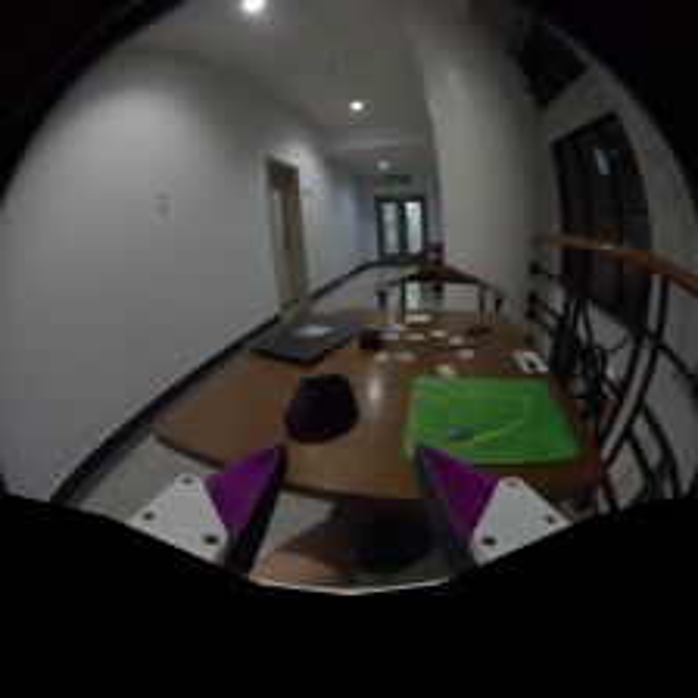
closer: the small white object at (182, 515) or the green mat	small white object
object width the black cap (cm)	8.8
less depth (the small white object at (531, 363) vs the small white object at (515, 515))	small white object at (515, 515)
